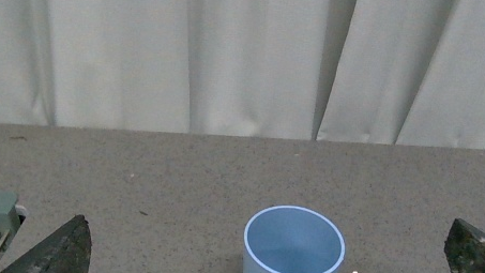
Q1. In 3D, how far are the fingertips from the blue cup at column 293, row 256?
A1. The blue cup at column 293, row 256 sits 304 mm from the gripper's fingertips.

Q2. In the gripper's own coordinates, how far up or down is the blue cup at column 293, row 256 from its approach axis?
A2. In the end effector's frame, the vertical correction needed to align with the blue cup at column 293, row 256 is 210 mm down.

